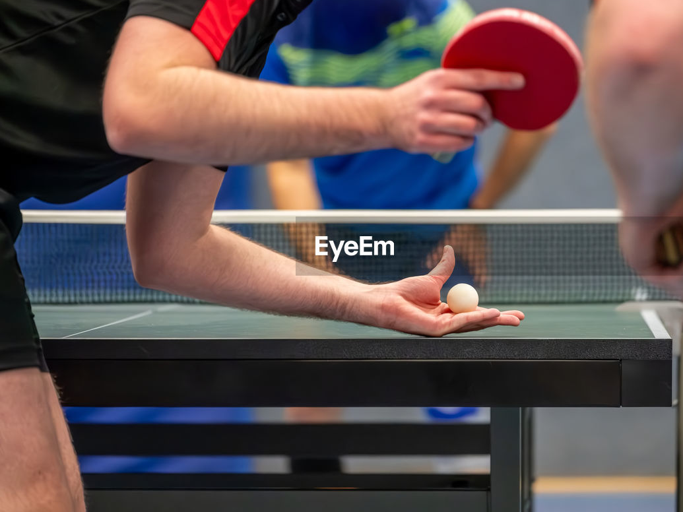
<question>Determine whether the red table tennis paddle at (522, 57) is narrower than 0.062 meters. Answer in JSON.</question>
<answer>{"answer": false}</answer>
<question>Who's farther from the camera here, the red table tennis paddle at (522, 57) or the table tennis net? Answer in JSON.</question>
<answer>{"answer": "table tennis net"}</answer>
